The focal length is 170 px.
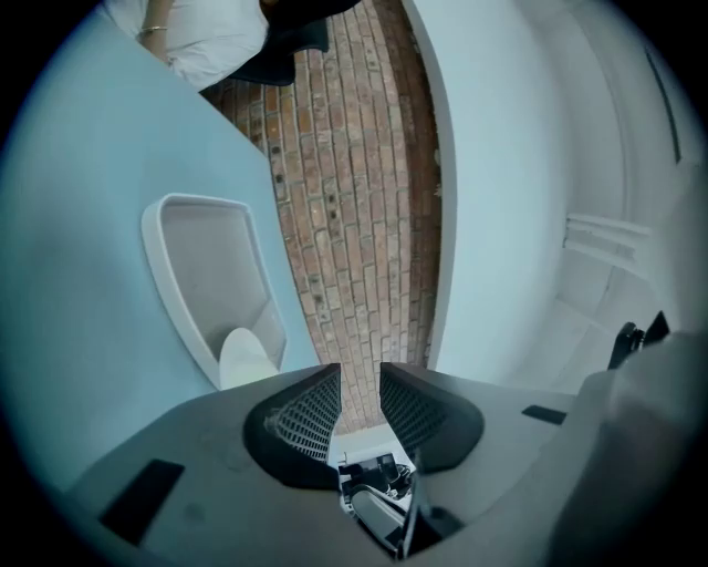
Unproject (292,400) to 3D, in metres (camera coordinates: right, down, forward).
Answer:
(-0.028, 0.052, 0.061)

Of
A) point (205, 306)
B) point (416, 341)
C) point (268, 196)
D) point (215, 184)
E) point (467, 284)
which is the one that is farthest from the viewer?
point (416, 341)

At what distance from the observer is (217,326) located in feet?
0.550

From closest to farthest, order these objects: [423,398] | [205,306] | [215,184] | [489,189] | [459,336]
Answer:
1. [423,398]
2. [205,306]
3. [215,184]
4. [489,189]
5. [459,336]

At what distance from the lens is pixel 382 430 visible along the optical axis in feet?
4.256

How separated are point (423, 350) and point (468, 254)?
673 millimetres

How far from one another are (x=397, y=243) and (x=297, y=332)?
540 millimetres

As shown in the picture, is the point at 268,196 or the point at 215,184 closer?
the point at 215,184

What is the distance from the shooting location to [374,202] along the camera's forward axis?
0.619 meters

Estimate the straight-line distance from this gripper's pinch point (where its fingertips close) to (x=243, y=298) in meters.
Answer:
0.235

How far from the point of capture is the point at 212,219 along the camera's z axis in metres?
0.181

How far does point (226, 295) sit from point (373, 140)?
0.692 meters

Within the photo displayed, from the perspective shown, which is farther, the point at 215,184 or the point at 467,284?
the point at 467,284

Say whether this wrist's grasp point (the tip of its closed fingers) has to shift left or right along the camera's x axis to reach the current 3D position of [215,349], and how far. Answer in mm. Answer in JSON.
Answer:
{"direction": "left", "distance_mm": 172}

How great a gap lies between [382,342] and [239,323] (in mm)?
802

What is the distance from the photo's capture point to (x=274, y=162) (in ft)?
1.619

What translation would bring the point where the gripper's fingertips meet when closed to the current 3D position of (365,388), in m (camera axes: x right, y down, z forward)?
(0.054, 0.675, 0.923)

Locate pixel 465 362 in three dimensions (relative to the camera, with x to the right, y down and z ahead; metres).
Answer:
(0.745, 0.556, 0.968)

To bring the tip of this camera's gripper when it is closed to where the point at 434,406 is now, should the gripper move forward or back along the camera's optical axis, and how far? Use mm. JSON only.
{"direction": "back", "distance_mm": 50}

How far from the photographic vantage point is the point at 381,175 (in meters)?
0.584

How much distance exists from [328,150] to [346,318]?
0.712m

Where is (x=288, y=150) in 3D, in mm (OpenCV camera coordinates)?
(-245, -473, 487)

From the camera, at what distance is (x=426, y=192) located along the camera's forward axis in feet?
2.089

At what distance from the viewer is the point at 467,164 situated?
0.489 meters

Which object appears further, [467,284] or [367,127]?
[467,284]

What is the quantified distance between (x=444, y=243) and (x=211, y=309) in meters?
0.785

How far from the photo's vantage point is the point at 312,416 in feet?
0.254
